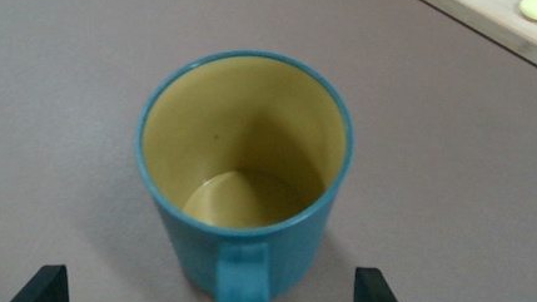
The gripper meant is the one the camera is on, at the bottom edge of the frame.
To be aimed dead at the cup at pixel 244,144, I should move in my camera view up.
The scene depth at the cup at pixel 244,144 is 255 mm.
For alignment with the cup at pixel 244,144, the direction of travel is right.
